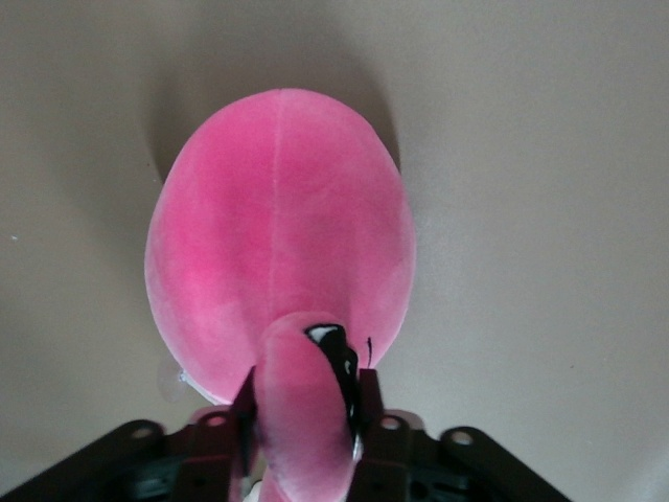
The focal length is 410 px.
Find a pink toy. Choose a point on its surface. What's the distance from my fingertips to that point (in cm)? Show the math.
Where the fingertips would meet: pixel (312, 408), depth ≈ 16.4 cm
Pink toy: pixel (282, 243), depth ≈ 15.7 cm
Ahead = object depth - fingertip depth = 15.7 - 16.4 = -0.7 cm
Right of the fingertips ≈ -1.1 cm
Down from the fingertips ≈ -6.7 cm
Total distance = sqrt(ahead^2 + right^2 + down^2) = sqrt((-0.7)^2 + (-1.1)^2 + (-6.7)^2) = 6.8 cm
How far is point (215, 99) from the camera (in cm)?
22.7
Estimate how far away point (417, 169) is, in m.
0.242
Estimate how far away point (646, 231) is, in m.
0.255
